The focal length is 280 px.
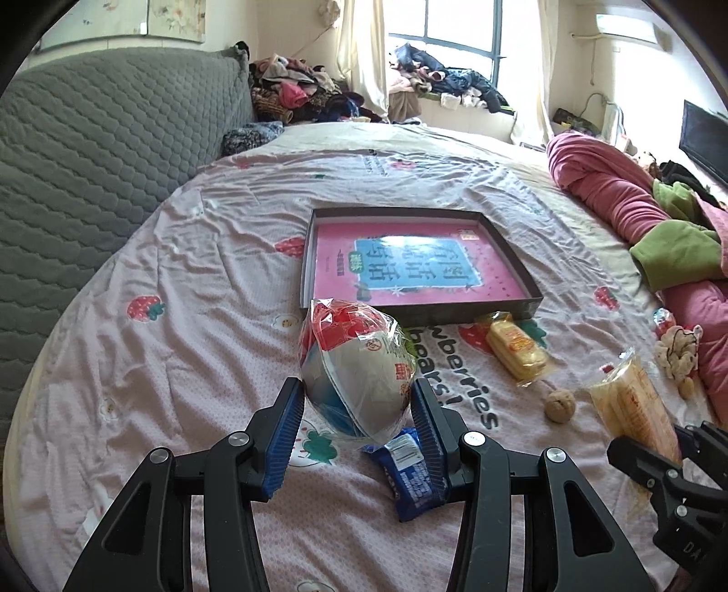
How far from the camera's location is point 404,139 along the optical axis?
1044mm

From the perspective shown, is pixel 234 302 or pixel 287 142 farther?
pixel 287 142

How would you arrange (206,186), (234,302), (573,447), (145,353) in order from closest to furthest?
(573,447) < (145,353) < (234,302) < (206,186)

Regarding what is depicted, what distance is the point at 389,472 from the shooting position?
18.9 cm

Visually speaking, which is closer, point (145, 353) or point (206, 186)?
point (145, 353)

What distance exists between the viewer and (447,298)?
0.347 m

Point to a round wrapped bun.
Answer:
(359, 365)

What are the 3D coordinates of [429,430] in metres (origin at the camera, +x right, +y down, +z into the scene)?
(0.024, 0.041, 0.089)

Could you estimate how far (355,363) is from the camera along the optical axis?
0.111 metres

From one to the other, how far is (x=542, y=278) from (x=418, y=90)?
2.610 m

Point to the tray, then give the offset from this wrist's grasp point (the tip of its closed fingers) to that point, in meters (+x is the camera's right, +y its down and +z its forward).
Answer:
[524,276], offset (0.237, -0.087, 0.223)

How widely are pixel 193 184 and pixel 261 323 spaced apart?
0.572m

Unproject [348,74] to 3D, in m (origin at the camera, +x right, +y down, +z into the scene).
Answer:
(-0.099, -2.030, 1.770)

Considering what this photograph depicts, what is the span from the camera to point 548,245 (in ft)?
1.499

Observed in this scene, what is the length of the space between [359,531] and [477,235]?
1.537 feet

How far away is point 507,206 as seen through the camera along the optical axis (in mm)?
554

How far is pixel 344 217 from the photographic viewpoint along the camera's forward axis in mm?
460

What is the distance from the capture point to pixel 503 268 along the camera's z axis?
0.393m

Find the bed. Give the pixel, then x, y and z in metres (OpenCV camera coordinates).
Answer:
(191,282), at (-0.247, -0.044, 0.358)

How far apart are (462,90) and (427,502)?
3118 millimetres
